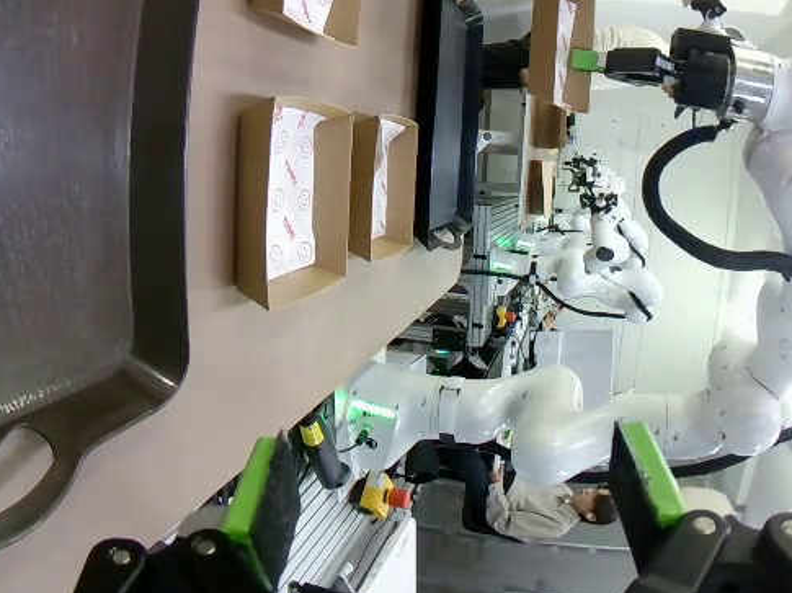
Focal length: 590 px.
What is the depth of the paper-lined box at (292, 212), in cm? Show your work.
True span ≈ 15.7 cm
Endpoints: (290, 303), (296, 99)
Span in the image = √((296 − 290)² + (303 − 99)²) = 204 px
Depth = focal length × true span ÷ span in the image = 590 × 15.7 ÷ 204 = 45.4 cm
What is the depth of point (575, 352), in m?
2.77
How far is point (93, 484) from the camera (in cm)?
25.4
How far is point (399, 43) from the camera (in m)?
0.69
